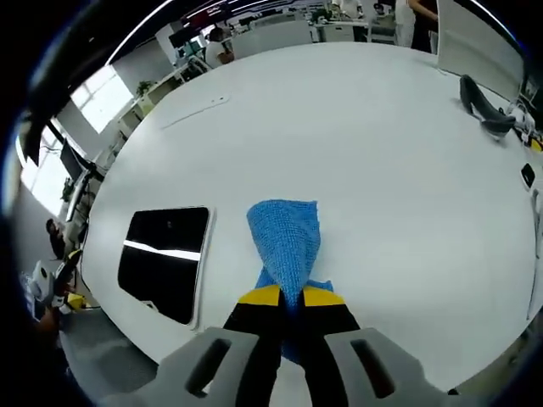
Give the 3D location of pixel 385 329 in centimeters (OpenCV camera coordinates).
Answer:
(9.0, 10.7, 10.8)

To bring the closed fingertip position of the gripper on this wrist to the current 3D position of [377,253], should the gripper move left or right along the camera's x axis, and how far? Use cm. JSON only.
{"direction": "right", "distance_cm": 7.6}

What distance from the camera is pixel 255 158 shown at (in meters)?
0.234

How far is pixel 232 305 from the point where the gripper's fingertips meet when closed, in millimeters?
77

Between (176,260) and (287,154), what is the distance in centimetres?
19.6

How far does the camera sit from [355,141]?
0.671 ft

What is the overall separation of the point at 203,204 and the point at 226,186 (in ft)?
0.132

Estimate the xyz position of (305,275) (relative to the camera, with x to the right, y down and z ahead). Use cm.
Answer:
(1.4, 4.0, 9.9)

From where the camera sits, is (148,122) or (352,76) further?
(148,122)

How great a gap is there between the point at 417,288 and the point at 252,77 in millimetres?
571

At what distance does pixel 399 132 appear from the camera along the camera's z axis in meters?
0.193

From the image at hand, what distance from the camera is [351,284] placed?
13.6 cm

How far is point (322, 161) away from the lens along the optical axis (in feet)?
0.666

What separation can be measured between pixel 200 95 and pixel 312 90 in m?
0.397

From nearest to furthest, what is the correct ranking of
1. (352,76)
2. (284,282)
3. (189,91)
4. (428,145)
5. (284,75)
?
(284,282) < (428,145) < (352,76) < (284,75) < (189,91)

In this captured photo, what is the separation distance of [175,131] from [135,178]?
15.6 cm

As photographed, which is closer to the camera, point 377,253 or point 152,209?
point 377,253

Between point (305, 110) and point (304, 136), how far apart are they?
0.069 metres

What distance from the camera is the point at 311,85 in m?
0.303

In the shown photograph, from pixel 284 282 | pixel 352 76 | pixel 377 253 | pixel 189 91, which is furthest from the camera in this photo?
pixel 189 91

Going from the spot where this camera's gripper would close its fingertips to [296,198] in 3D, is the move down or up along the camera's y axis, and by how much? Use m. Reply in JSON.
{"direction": "up", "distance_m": 0.064}

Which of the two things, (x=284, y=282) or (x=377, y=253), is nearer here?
(x=284, y=282)

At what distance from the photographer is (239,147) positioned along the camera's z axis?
255 millimetres

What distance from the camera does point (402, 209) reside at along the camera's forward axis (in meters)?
0.151

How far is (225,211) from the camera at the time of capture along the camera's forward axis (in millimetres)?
206

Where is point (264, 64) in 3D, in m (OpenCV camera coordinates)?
(-0.057, -0.479, 0.462)

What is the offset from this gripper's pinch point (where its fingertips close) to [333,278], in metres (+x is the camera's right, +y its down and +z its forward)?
(0.035, 0.008, 0.015)
